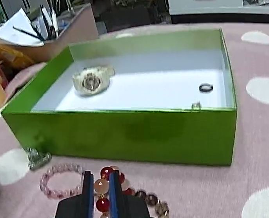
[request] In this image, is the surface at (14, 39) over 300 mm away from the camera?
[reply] Yes
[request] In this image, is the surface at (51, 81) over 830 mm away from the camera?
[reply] No
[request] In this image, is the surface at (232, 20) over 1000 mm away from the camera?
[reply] Yes
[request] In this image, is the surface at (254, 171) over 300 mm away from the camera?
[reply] No
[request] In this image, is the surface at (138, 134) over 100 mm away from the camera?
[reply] Yes
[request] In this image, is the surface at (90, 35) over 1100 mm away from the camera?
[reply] No
